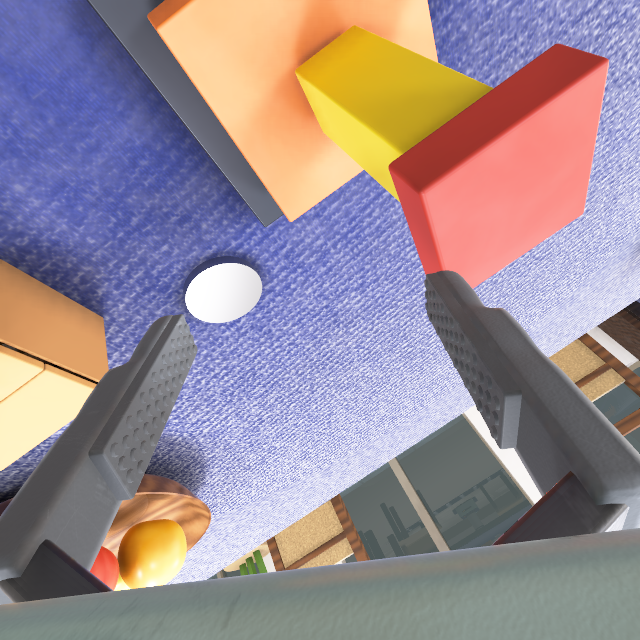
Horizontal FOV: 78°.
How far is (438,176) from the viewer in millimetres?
144

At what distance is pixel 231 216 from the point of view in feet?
1.407

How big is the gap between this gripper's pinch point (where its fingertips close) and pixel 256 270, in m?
0.372

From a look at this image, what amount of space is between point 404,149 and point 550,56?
0.062 m

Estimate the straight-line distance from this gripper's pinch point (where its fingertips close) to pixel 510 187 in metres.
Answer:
0.102

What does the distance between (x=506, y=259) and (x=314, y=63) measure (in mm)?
178

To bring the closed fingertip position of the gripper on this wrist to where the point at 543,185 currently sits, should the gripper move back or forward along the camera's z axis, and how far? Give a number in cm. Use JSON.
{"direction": "forward", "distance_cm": 3.5}

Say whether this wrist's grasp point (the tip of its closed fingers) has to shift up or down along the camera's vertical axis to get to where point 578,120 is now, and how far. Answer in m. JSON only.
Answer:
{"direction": "up", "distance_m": 0.075}

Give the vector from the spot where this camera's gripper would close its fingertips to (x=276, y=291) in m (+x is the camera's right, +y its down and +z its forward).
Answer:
(-0.054, -0.036, 0.399)

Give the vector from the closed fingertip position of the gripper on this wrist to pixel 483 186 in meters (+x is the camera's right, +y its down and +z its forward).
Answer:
(0.069, -0.050, 0.020)

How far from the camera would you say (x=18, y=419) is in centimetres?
35.6

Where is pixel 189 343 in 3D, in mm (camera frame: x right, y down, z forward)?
(-44, 8, 134)

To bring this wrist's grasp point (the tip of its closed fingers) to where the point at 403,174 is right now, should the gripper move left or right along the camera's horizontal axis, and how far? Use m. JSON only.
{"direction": "right", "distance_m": 0.037}

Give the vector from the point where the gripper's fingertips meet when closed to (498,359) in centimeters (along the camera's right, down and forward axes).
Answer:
(4.3, 1.1, -5.0)

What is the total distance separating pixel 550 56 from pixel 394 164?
0.229 feet

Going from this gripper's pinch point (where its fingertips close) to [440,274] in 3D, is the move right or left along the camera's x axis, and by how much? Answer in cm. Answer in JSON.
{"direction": "right", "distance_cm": 4.3}

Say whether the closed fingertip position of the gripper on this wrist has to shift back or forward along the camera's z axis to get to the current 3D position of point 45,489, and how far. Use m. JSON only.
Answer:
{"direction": "back", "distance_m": 0.061}

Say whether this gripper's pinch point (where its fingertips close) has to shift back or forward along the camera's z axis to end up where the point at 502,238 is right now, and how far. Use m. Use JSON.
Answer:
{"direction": "forward", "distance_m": 0.050}

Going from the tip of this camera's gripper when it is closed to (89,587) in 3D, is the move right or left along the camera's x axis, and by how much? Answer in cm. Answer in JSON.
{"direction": "left", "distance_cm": 3.0}

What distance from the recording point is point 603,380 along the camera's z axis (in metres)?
1.773
